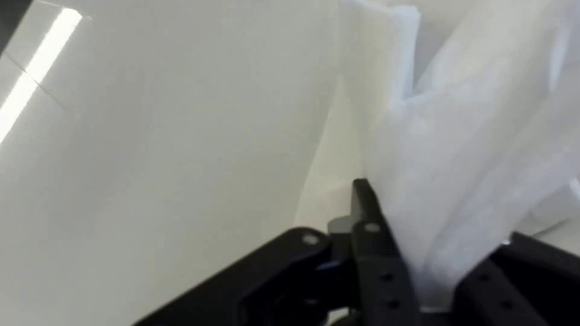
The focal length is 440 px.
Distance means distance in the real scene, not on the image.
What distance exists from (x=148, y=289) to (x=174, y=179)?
0.07 meters

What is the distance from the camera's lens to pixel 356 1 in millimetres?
166

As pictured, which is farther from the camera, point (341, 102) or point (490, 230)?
point (341, 102)

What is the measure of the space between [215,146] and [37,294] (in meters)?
0.15

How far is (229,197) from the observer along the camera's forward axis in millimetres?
212

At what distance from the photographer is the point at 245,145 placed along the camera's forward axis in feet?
0.66

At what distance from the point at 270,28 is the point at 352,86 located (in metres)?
0.04

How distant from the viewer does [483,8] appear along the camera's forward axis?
0.16 metres

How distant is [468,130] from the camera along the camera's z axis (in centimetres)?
13.0

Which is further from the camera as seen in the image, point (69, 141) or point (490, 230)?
point (69, 141)

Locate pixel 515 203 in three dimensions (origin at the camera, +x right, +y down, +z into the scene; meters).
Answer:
(0.064, 0.011, 0.125)

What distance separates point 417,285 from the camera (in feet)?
0.38

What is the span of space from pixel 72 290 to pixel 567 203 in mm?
255

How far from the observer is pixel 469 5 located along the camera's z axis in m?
0.16

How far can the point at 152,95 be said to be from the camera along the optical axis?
20.2cm

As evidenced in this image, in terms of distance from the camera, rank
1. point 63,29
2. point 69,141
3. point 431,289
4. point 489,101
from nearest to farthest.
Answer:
point 431,289
point 489,101
point 63,29
point 69,141

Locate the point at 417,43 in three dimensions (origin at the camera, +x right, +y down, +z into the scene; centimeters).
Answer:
(4.9, -4.6, 17.0)

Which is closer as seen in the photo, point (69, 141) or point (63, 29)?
point (63, 29)

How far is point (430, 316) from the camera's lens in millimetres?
95

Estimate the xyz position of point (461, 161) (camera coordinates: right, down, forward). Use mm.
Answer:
(49, 0, 128)

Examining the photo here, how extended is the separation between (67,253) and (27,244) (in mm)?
26

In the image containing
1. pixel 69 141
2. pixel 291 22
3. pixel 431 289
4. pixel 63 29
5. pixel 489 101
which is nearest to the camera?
pixel 431 289

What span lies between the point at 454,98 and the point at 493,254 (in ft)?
0.16
